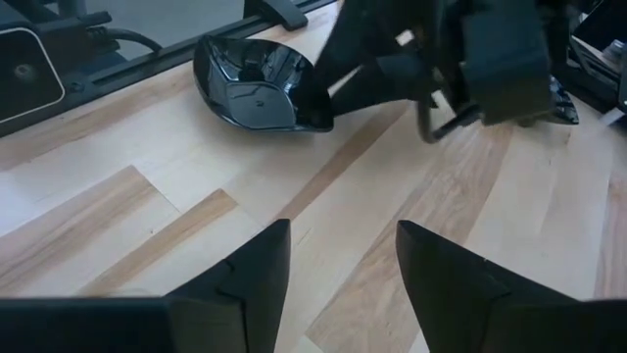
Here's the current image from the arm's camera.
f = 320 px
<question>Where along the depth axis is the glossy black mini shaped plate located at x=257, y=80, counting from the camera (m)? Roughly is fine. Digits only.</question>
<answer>0.19</answer>
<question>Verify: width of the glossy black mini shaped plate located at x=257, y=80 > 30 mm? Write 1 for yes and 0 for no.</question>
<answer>1</answer>
